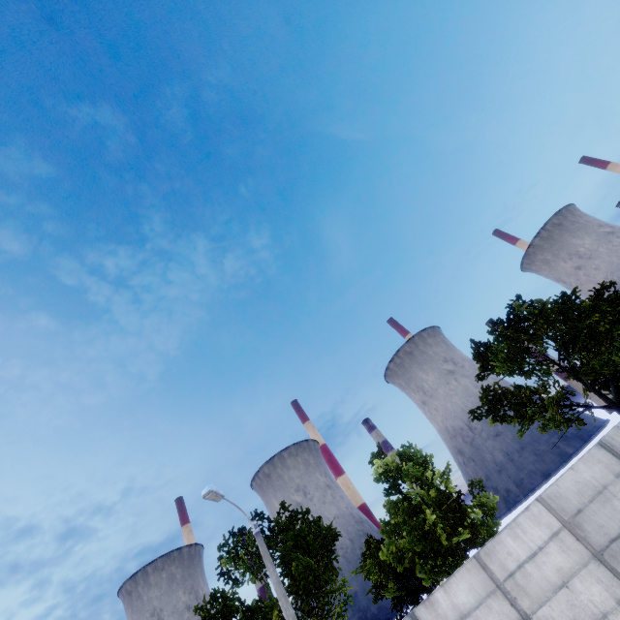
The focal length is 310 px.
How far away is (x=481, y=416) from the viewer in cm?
1609

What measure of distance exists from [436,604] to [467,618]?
921mm

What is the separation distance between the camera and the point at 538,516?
10438mm

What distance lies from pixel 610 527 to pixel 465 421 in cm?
7743

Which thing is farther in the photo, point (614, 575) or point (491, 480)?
point (491, 480)

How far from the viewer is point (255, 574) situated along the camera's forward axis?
48.5 feet

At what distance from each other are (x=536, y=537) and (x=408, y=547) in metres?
4.23

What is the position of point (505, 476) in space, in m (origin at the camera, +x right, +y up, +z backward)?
(42.15, -35.87, -66.94)

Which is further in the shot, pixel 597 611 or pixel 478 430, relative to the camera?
pixel 478 430

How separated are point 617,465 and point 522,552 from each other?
4298 millimetres

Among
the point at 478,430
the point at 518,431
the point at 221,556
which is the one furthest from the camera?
the point at 478,430

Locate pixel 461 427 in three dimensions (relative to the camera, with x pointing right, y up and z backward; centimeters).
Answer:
(3836, -2978, -7844)

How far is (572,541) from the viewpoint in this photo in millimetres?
9859

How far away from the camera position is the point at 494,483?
2702 inches

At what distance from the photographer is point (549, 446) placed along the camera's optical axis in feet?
211

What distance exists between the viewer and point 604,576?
9.24 metres

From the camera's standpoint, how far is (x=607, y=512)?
987 cm

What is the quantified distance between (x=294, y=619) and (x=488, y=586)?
6.52 m

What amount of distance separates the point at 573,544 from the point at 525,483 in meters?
70.3

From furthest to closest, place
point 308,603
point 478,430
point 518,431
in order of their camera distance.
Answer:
point 478,430 → point 518,431 → point 308,603

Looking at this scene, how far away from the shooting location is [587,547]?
31.6 feet

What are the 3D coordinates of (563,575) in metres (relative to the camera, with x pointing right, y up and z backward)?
(7.81, -8.20, -9.55)

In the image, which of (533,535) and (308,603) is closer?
(533,535)
